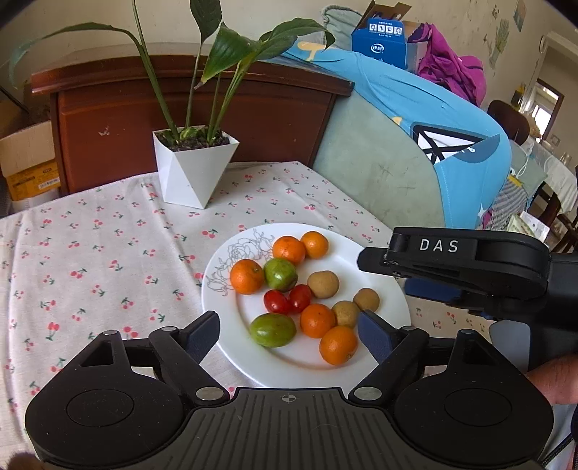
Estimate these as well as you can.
Q: Which is the more distant of the leafy plant at pixel (193,169) and the dark wooden cabinet at pixel (202,119)?
A. the dark wooden cabinet B. the leafy plant
A: A. the dark wooden cabinet
Q: The spot at pixel (471,344) is it farther from camera than the spot at pixel (454,320)?
A. Yes B. No
A: B. No
Q: depth from camera for the spot at pixel (383,60)
A. 21.3 cm B. 9.9 cm C. 45.5 cm
A: C. 45.5 cm
